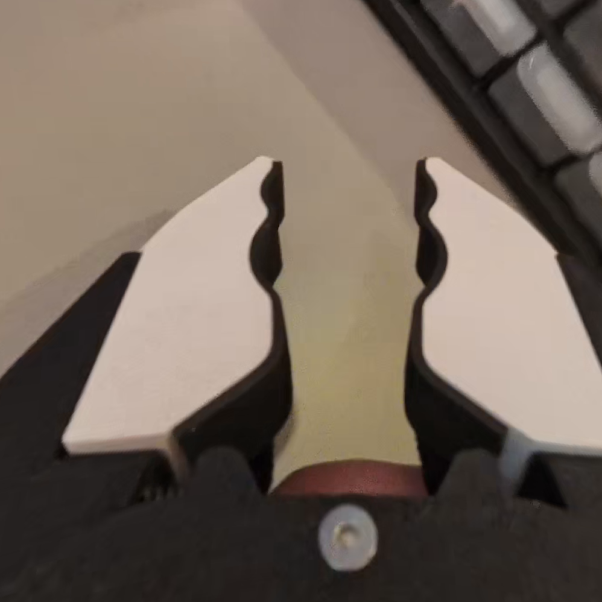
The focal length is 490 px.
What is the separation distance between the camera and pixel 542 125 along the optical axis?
0.739ft

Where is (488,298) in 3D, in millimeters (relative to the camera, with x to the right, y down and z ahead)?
(32, -1, 81)

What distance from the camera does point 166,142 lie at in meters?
0.171

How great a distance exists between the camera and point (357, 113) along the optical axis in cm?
21.5

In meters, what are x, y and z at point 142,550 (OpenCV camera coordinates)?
(-0.015, 0.023, 0.056)

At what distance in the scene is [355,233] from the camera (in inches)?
7.90

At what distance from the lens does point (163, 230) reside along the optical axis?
0.327ft

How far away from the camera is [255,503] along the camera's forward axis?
5.8cm

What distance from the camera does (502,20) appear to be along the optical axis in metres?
0.195

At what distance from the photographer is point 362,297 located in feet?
0.642

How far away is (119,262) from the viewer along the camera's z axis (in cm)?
9.4

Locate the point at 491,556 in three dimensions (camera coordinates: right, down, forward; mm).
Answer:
(19, 24, 52)
